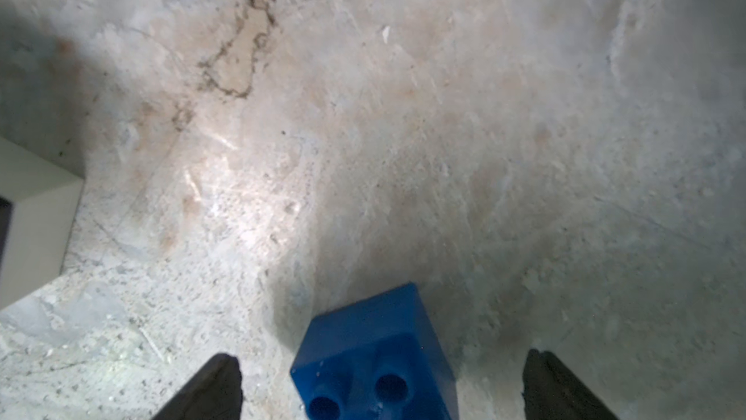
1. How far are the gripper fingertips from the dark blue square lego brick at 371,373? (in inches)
0.4 inches.
